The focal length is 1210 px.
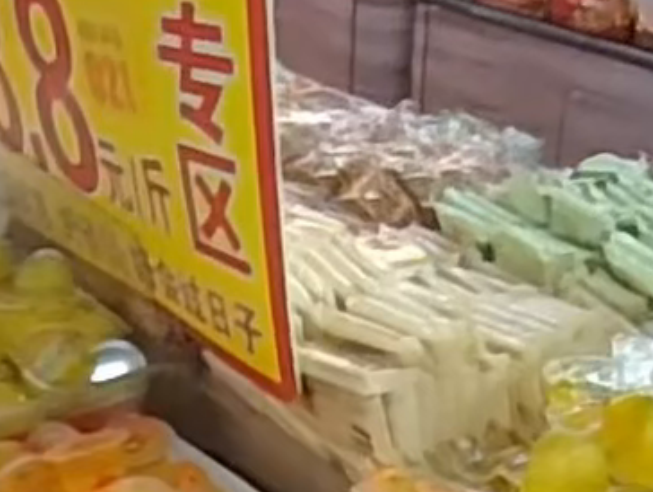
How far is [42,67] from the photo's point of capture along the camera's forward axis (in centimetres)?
109.6

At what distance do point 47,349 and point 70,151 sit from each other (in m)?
0.181

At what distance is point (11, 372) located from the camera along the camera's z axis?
43.98 inches

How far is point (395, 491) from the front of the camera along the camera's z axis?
816 millimetres

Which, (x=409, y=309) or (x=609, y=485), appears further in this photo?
(x=409, y=309)

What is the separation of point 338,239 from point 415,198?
227 mm

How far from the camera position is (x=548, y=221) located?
1.143m

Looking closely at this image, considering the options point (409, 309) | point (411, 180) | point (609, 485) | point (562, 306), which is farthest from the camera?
point (411, 180)

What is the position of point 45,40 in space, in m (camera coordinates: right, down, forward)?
(-0.244, -0.178, 1.065)

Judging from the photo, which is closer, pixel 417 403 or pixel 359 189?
pixel 417 403

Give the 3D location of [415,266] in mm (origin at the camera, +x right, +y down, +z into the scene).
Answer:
(80, 19, 1090)

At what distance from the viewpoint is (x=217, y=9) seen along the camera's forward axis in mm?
847

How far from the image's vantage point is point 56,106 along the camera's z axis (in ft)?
3.626

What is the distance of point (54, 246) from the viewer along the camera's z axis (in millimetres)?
1244

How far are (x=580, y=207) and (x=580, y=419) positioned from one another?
13.96 inches

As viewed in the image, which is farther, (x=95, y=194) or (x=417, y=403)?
(x=95, y=194)

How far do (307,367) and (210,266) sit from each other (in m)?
0.126

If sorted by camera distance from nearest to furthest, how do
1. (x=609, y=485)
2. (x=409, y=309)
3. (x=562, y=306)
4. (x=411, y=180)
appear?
(x=609, y=485), (x=409, y=309), (x=562, y=306), (x=411, y=180)

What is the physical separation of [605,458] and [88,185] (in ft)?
1.722

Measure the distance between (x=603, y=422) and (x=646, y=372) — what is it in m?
0.093

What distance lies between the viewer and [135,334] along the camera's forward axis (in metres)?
1.167

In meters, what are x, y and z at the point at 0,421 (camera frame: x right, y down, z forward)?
(-0.280, 0.151, 1.039)

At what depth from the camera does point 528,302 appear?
1069 mm
